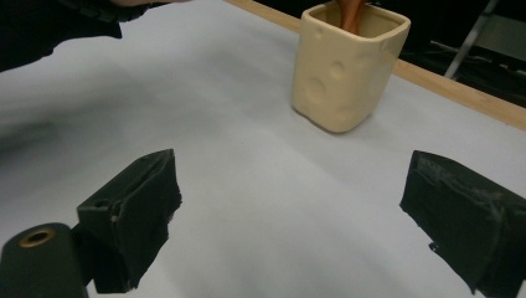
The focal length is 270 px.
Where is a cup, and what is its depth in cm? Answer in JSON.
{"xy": [346, 66], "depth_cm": 23.7}
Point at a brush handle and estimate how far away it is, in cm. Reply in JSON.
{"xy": [351, 14], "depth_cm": 27.1}
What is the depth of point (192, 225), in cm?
21.9
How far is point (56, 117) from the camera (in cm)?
30.2
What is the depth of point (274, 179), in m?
0.255
